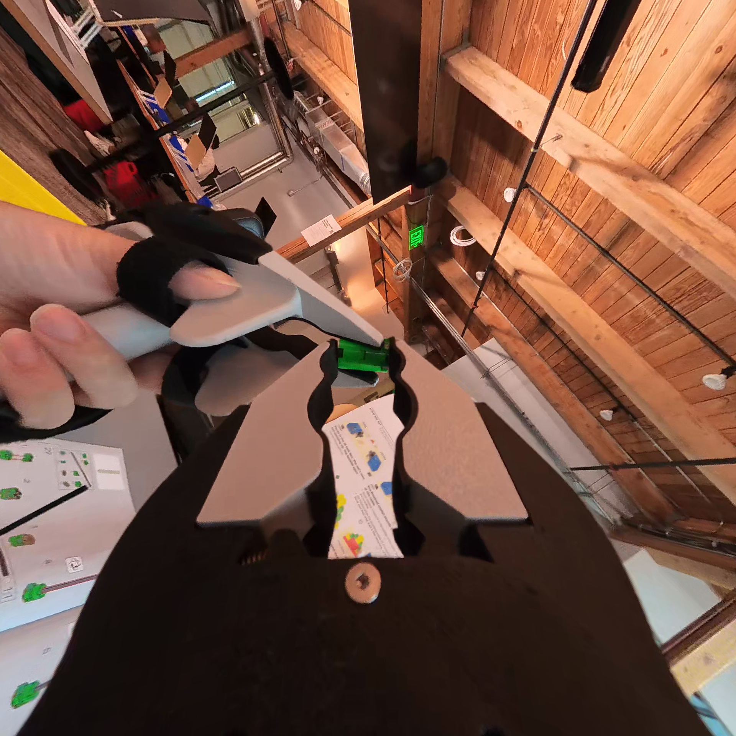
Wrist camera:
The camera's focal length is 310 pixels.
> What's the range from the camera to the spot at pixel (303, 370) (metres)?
About 0.109 m
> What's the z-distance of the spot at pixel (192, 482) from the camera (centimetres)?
About 7.1 cm
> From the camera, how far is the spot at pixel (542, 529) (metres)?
About 0.062 m
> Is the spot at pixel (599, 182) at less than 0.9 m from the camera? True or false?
False
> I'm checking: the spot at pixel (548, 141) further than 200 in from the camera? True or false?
False
